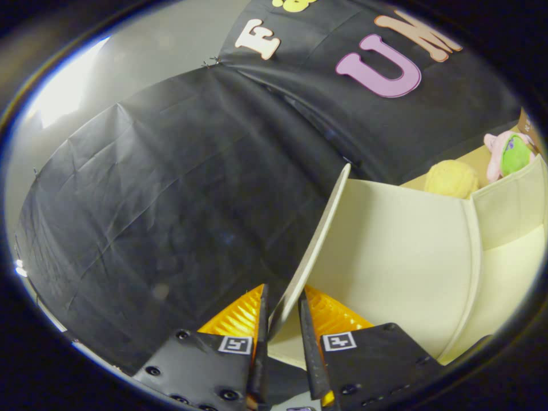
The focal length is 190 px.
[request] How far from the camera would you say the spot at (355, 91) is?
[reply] 61.7 cm or so.
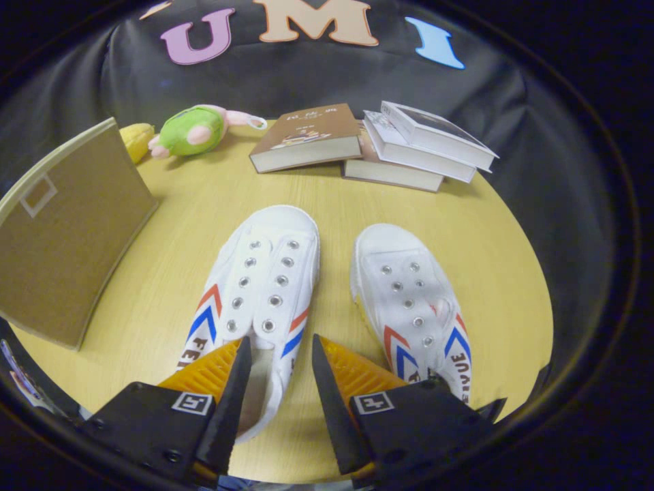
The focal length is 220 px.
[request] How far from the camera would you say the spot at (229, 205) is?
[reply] 28.3 cm or so.
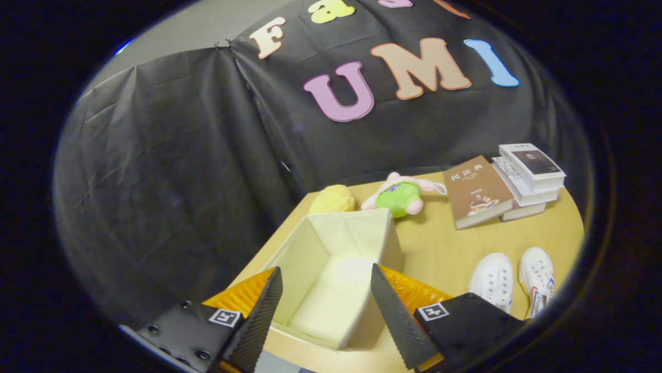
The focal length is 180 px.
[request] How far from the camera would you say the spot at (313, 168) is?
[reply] 108.7 cm or so.
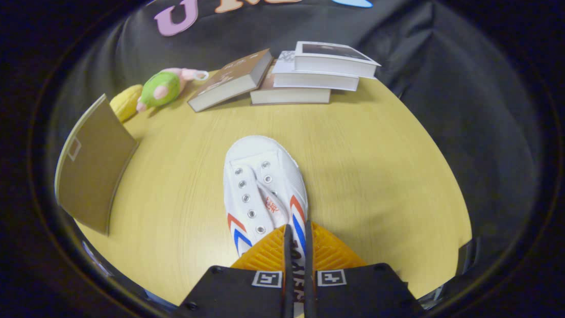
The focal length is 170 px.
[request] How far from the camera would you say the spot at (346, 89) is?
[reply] 29.4 cm or so.
